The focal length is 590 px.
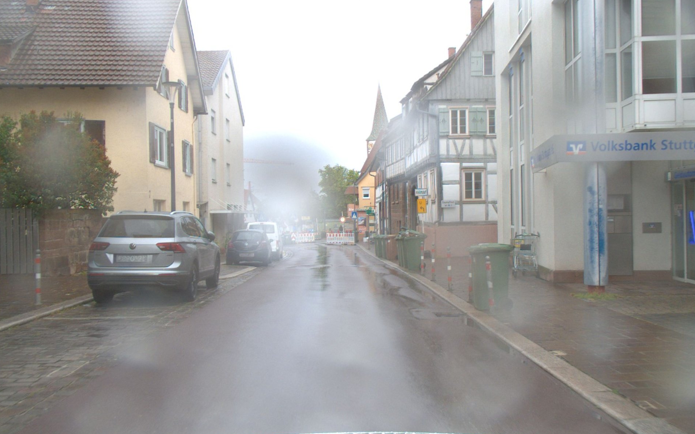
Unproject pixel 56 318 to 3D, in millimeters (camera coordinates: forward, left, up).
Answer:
(9260, 4536, -1503)

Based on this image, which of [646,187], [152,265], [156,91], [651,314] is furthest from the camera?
[156,91]

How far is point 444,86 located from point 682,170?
47.1 ft

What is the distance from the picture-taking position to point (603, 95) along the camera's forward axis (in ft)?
35.8

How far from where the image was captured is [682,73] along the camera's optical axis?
11.0 metres

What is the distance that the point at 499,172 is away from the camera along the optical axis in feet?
69.7

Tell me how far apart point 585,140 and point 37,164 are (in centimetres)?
1200

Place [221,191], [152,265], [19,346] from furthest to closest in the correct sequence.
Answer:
[221,191] → [152,265] → [19,346]

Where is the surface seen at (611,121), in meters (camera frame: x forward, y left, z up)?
(11.98, -5.38, 1.85)

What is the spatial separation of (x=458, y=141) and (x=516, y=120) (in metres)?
7.49

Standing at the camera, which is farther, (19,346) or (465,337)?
(465,337)

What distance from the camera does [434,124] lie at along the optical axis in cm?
2614

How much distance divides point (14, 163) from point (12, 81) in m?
8.88

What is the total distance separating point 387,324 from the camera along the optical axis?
877 centimetres

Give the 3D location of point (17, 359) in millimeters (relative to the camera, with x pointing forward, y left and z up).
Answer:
(6416, 3561, -1468)

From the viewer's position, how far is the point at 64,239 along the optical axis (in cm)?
1536

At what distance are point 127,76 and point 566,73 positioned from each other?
52.2 feet

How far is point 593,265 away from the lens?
36.0 feet

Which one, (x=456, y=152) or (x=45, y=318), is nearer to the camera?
(x=45, y=318)

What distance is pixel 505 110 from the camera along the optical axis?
20410 mm

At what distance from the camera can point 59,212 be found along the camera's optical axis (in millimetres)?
15074

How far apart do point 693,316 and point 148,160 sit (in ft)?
63.4
